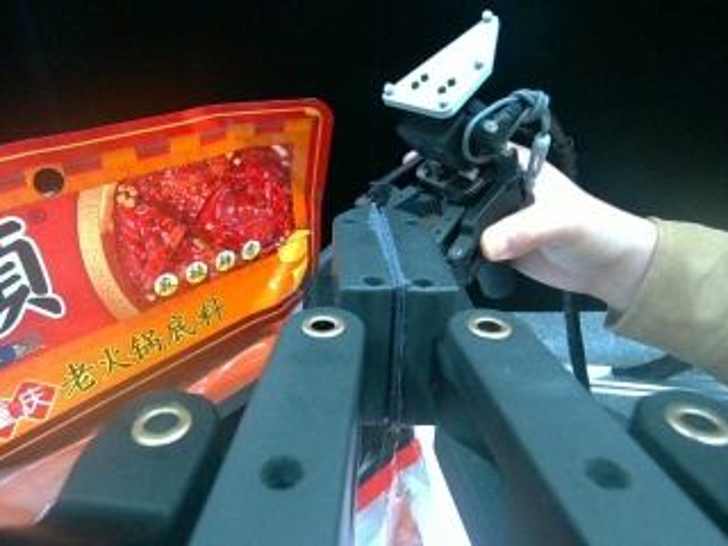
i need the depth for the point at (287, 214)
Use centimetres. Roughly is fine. 20
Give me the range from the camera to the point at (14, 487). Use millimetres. 147
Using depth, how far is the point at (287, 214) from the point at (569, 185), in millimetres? 186
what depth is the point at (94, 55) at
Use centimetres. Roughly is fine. 103
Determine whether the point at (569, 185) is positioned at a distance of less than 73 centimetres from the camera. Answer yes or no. Yes.
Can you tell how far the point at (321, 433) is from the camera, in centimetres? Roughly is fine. 6
